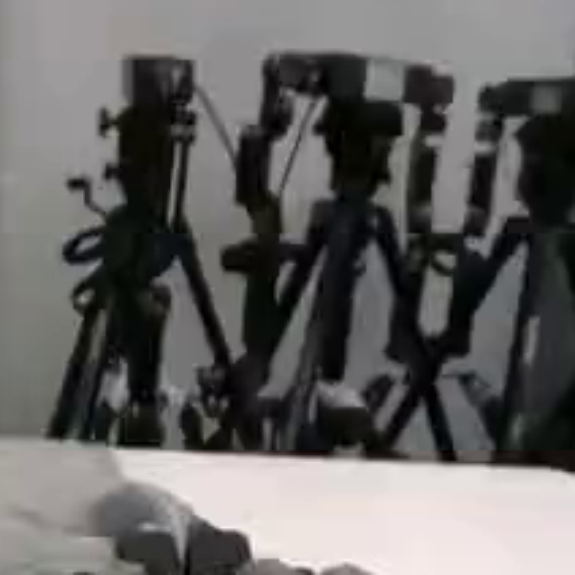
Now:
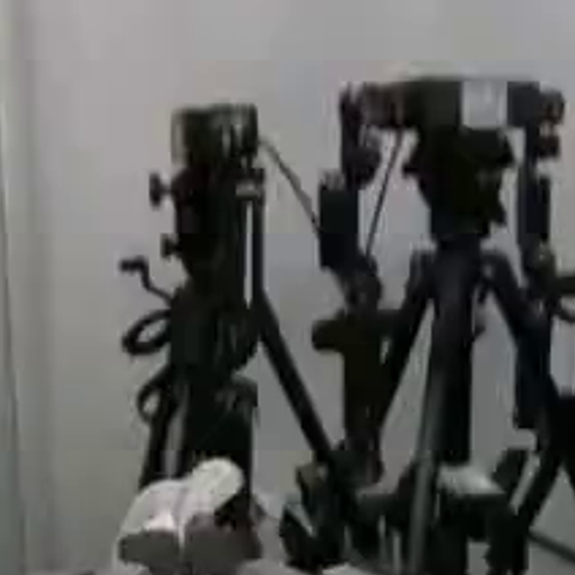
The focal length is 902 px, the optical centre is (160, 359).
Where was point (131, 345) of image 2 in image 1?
[70, 255]
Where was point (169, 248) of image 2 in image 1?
[110, 172]
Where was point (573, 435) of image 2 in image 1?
[434, 369]
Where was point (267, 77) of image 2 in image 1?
[210, 37]
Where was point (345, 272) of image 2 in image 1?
[254, 208]
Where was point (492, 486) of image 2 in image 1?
[360, 402]
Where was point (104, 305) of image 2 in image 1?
[48, 220]
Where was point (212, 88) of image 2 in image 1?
[167, 41]
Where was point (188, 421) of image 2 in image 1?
[112, 320]
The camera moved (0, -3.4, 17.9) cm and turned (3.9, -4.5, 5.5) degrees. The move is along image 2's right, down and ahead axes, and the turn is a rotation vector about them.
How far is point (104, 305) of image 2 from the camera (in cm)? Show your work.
In image 1: (48, 220)
Lens distortion: small
Without the rotation = (48, 220) rotated by (-3.9, 4.5, -5.5) degrees = (110, 291)
Shift in y = 291 − 305 = -14 px
Pixels from centre = 291 − 359 = -68 px
Depth = (focal length × move down − pixels from centre × move ahead) ÷ shift = (902 × (-3.4) − (-68) × 17.9) ÷ (-14) = (-3066.8 − (-1217.2)) ÷ (-14) = -1849.6 ÷ (-14) = 132.1 cm
